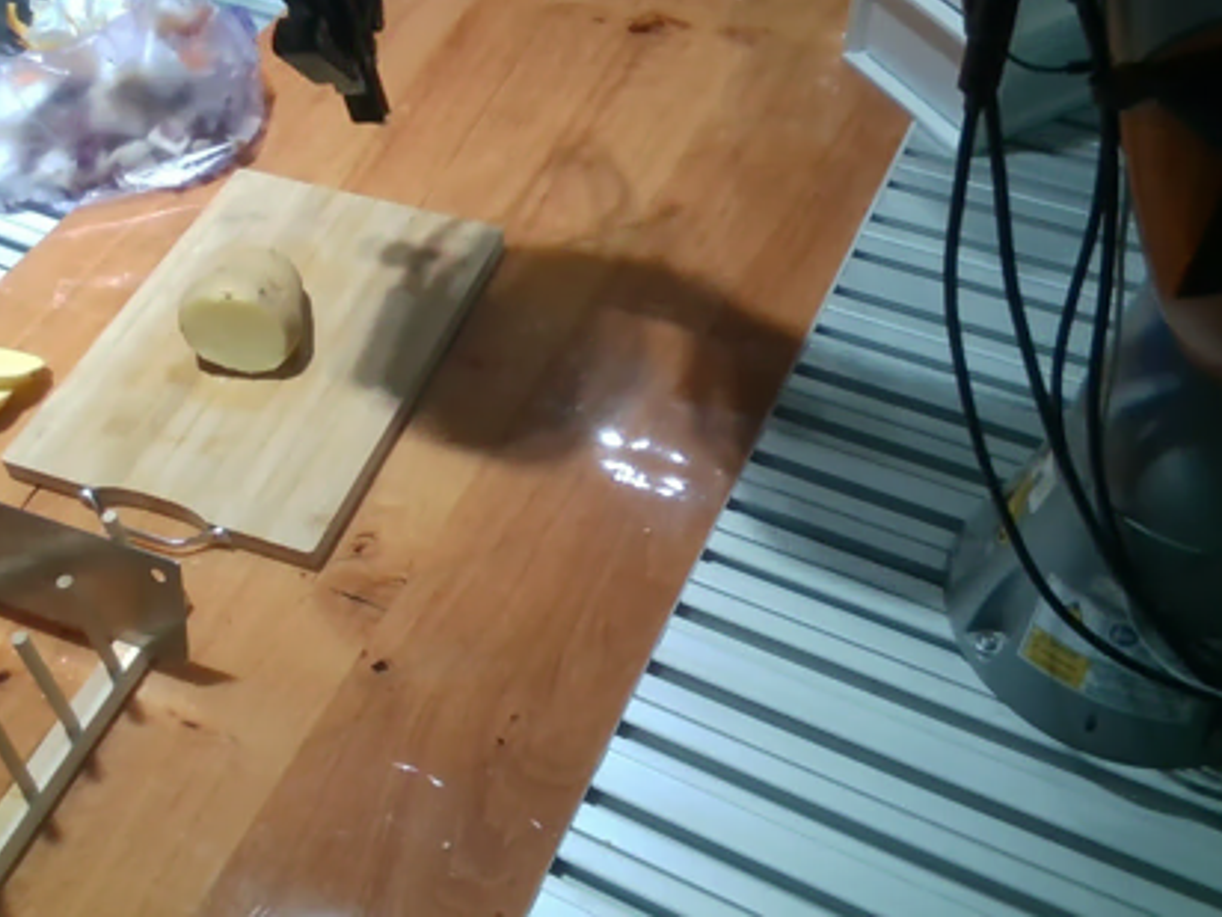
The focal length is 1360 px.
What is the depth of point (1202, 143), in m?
0.49
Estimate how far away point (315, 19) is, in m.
0.77
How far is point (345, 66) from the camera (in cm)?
78.4
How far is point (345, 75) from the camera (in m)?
0.79
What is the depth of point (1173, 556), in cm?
66.4
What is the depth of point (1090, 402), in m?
0.69
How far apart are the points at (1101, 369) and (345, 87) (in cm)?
45.4
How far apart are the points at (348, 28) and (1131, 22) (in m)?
0.44
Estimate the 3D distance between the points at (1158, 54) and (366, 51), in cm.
47.1
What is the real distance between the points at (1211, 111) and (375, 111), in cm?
48.8
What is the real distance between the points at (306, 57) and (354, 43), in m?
0.04
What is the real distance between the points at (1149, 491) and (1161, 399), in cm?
4.6
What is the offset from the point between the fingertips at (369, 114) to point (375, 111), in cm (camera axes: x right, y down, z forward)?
0.6, 0.2, -1.7
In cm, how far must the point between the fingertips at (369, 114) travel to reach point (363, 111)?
2.4
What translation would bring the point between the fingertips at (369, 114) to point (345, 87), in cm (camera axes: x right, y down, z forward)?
-1.0, -1.0, -3.1
